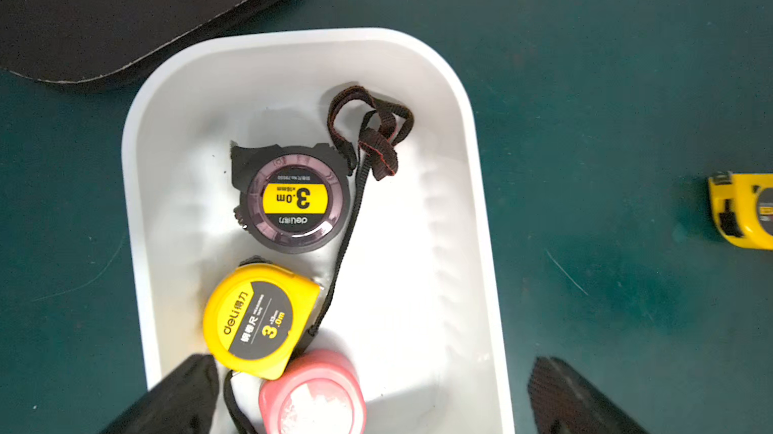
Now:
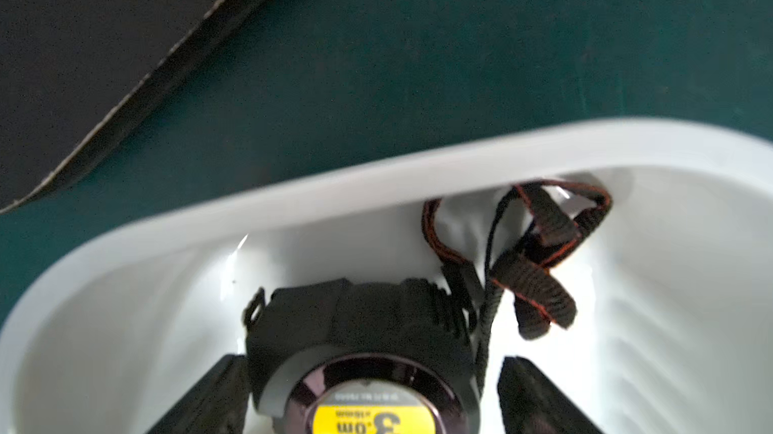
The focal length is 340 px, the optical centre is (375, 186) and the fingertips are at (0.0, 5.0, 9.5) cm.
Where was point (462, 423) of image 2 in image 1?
[341, 190]
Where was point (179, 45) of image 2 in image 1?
[220, 15]
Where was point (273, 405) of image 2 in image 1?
[242, 187]
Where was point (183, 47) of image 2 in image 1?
[221, 17]
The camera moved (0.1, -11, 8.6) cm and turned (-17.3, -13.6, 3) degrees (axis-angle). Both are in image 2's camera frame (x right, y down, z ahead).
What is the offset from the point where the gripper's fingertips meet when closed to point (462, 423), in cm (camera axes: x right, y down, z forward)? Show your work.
In image 1: (341, 190)
Lens distortion: small
With the camera's turn undone = (341, 190) rotated by (17.3, 13.6, -3) degrees = (420, 83)
Parallax in y = 83 − 423 = -340 px
Pixels from centre = 83 − 186 = -103 px
Depth = (focal length × move down − pixels from centre × move ahead) / parallax = (340 × (-11) − (-103) × 8.6) / (-340) = (-3740 − (-885.8)) / (-340) = -2854.2 / (-340) = 8.4 cm
Right of the camera ≈ 2.2 cm
Down from the camera ≈ 5.5 cm
From the fingertips = (right, down, depth) − fingertips = (2.2, 5.5, 8.4) − (0.0, 5.0, 9.5) = (2.2, 0.5, -1.1) cm
Would the fingertips close on that exact spot? maybe
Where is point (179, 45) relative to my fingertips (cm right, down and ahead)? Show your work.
In image 1: (220, 15)
Lens distortion: small, but non-square pixels can throw off triangulation
Estimated depth ≈ 8.7 cm
Right of the camera ≈ -5.0 cm
Down from the camera ≈ -3.4 cm
From the fingertips = (right, down, depth) − fingertips = (-5.0, -3.4, 8.7) − (0.0, 5.0, 9.5) = (-5.0, -8.4, -0.8) cm
Would the fingertips close on that exact spot? no
